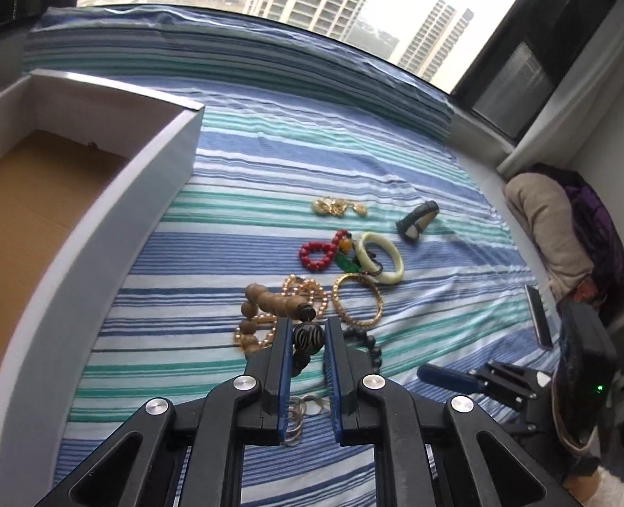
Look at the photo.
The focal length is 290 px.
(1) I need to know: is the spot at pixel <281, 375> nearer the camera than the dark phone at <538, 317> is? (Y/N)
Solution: Y
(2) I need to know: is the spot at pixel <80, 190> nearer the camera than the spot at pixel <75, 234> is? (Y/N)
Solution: N
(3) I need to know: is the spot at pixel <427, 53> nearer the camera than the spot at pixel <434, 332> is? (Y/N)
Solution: N
